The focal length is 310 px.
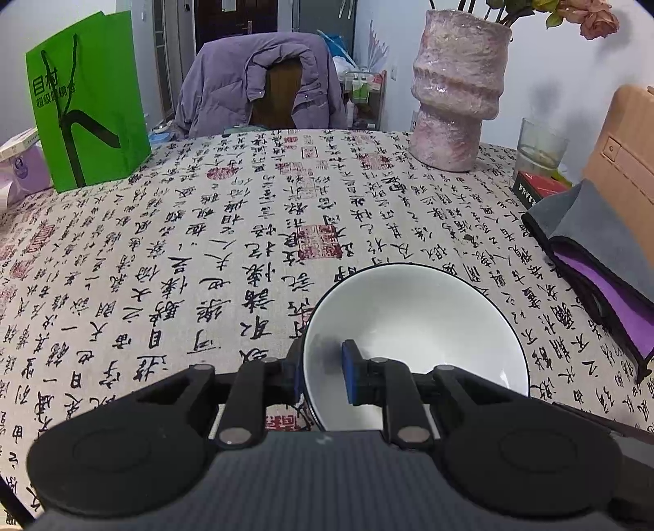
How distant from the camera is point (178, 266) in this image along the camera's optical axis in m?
0.259

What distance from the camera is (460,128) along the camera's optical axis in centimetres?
37.6

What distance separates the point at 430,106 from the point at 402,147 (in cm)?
9.9

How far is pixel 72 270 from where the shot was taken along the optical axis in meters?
0.247

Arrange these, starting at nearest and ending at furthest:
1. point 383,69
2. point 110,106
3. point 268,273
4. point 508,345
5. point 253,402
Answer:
point 253,402 < point 508,345 < point 268,273 < point 110,106 < point 383,69

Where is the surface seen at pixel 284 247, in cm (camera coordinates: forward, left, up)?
(28.1, 3.8, 2.2)

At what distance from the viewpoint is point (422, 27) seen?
1.043 m

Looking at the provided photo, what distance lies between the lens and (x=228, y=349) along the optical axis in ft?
0.667

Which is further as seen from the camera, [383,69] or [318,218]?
[383,69]

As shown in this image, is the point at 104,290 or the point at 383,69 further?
the point at 383,69

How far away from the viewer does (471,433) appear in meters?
0.056

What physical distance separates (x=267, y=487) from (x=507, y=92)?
3.109 feet

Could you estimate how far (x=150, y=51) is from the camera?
2.125 meters

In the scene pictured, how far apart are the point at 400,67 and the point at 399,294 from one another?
5.519 feet

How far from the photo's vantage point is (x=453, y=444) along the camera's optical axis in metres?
0.054

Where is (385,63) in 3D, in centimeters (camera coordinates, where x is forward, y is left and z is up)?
(155.0, -37.0, 128.6)

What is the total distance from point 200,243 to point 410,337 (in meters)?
0.215

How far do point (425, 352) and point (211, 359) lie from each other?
0.463 feet

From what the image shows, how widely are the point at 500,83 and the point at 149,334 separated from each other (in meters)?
0.507

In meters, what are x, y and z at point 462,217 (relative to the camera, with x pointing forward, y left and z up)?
(0.332, -0.160, 0.064)

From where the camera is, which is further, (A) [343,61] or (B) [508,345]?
(A) [343,61]

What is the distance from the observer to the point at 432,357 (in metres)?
0.169

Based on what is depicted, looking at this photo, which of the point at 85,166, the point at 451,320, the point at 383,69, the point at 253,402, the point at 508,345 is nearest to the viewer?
the point at 253,402
